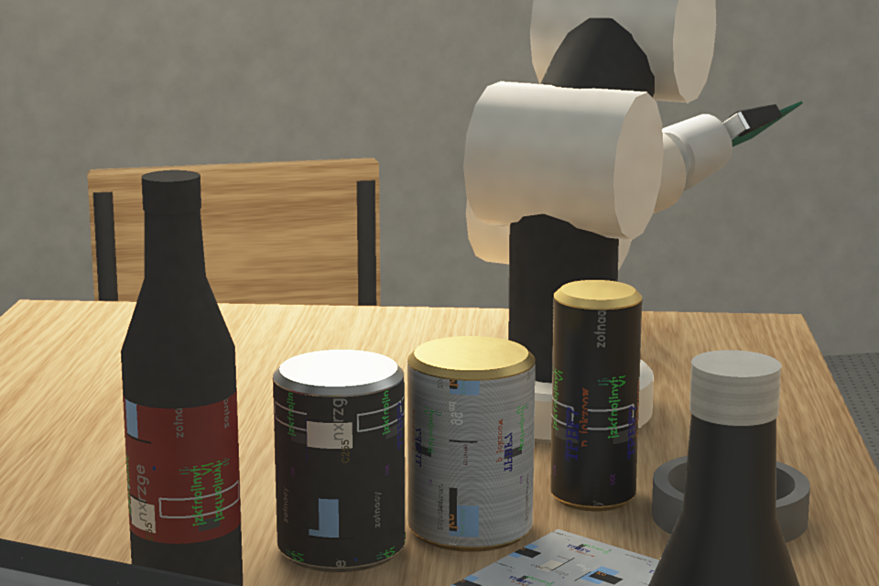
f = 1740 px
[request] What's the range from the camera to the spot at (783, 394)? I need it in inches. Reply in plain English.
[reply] Seen from the camera, the spot at (783, 394) lies at a depth of 50.2 inches.
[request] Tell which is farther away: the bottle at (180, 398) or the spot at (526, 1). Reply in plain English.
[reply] Looking at the bottle at (180, 398) and the spot at (526, 1), the one further back is the spot at (526, 1).
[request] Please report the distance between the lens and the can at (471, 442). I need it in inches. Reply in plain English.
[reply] Relative to the camera, the can at (471, 442) sits at a depth of 38.6 inches.
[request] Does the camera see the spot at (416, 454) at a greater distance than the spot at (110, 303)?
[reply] no
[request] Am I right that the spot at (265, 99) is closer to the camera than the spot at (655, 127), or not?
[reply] no
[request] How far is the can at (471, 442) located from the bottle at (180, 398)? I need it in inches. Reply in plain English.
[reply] As the crow flies, the can at (471, 442) to the bottle at (180, 398) is 6.9 inches.
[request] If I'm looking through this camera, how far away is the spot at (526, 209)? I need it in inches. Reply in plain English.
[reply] Along the camera's viewing axis, the spot at (526, 209) is 45.7 inches out.
